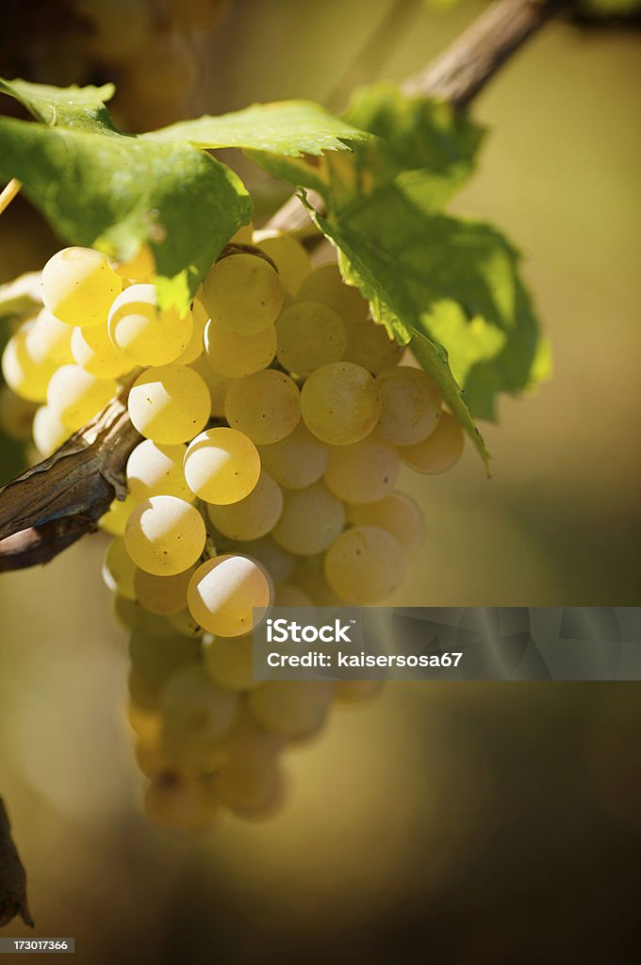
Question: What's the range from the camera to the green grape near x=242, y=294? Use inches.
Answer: Maybe 8 in.

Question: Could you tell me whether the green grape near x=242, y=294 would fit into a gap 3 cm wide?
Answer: Yep.

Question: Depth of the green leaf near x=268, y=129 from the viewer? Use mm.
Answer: Maybe 219 mm.

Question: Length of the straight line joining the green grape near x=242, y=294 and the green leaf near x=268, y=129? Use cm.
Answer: Roughly 4 cm in a straight line.

